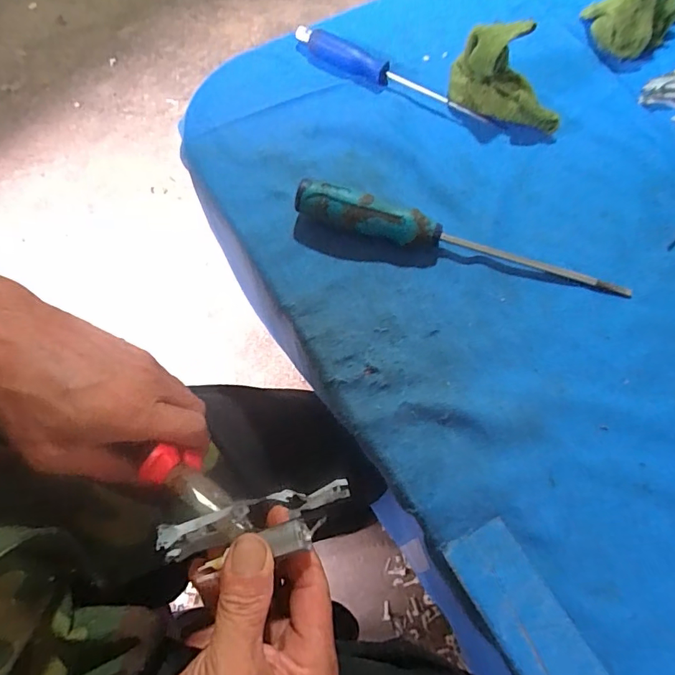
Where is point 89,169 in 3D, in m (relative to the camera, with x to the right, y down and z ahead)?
(-0.619, -0.418, 1.176)

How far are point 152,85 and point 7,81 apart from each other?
39.6cm

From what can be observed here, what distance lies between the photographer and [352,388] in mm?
316

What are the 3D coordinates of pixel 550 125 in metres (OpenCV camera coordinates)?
(0.178, -0.177, 0.393)

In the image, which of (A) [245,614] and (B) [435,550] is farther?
(B) [435,550]

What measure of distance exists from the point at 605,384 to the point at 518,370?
0.195 ft

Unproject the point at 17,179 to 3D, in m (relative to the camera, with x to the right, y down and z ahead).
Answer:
(-0.765, -0.378, 1.128)

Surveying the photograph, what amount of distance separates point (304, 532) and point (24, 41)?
1.626 m

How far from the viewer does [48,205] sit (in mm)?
1118

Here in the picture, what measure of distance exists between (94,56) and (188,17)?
0.280 m

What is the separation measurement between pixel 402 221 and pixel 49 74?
1419mm

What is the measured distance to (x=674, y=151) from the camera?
400 millimetres

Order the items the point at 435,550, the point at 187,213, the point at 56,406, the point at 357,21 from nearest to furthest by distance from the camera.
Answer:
the point at 56,406 → the point at 435,550 → the point at 357,21 → the point at 187,213

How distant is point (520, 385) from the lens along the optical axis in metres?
0.317

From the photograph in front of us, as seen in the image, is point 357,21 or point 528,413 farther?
point 357,21

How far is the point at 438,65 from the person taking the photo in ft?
1.414

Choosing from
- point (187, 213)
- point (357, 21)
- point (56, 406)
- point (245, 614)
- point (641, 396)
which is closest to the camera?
point (245, 614)

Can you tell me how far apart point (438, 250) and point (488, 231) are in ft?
0.153

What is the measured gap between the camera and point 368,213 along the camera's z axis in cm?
33.7

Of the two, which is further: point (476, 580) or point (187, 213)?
point (187, 213)

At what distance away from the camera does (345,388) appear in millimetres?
316

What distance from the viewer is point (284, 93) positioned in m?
0.414

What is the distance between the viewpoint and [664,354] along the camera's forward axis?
0.329 meters
